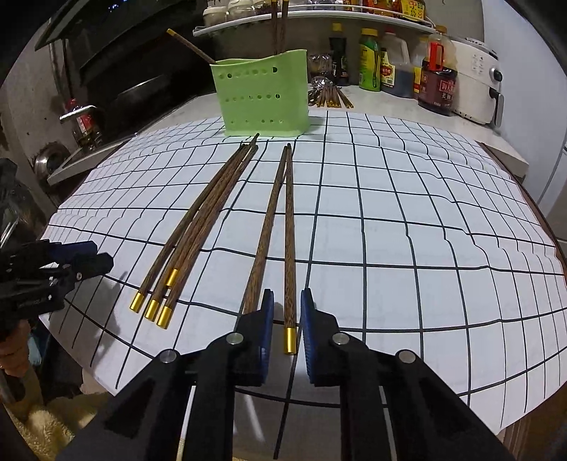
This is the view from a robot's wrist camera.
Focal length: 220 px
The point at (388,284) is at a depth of 13.8 cm.
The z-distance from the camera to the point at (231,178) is 23.1 cm.
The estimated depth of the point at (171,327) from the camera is 12.9 cm.
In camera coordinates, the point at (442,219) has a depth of 17.1 cm.
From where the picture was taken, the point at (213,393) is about 4.8 cm away.
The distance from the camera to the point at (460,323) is 10.8 cm.
